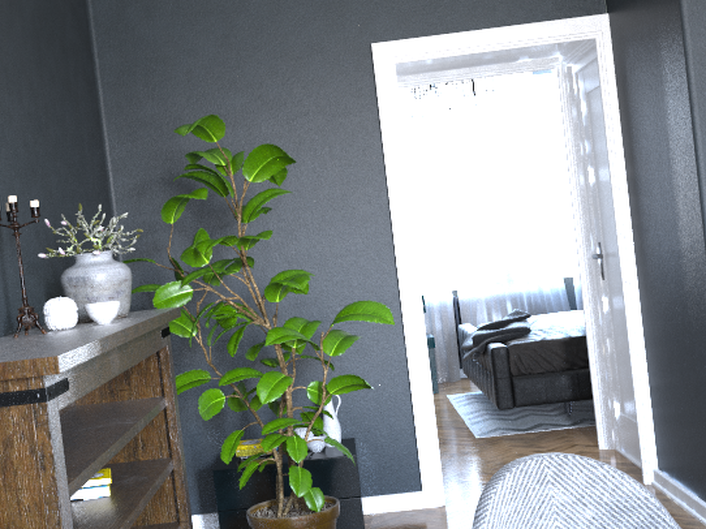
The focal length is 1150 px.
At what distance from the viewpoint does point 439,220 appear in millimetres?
10231

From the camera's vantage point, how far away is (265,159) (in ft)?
14.7

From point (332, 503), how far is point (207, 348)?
1290 mm

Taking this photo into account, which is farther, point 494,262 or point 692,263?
point 494,262

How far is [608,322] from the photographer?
254 inches

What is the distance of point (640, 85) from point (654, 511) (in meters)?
3.04

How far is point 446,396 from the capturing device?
939cm

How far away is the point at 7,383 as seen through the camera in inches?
97.1

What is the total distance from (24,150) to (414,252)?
2177mm

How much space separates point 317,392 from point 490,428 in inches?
128

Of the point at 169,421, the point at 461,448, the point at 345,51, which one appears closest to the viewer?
the point at 169,421

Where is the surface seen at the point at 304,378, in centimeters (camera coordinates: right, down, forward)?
(-24, 56, 569)

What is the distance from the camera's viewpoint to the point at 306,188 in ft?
18.6

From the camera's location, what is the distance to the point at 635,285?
5.66 meters

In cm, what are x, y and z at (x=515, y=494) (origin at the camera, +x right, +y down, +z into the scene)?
(35, 50, 256)

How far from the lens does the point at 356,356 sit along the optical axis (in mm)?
5685

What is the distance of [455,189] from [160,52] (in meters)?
4.95

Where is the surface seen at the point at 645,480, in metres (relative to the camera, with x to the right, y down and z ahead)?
(1.42, 1.05, 5.71)

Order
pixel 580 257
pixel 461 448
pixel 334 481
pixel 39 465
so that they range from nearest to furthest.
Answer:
pixel 39 465 < pixel 334 481 < pixel 580 257 < pixel 461 448

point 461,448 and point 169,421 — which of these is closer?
point 169,421

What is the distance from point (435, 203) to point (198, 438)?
4.96 m

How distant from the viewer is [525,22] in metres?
5.67

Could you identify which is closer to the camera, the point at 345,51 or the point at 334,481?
the point at 334,481
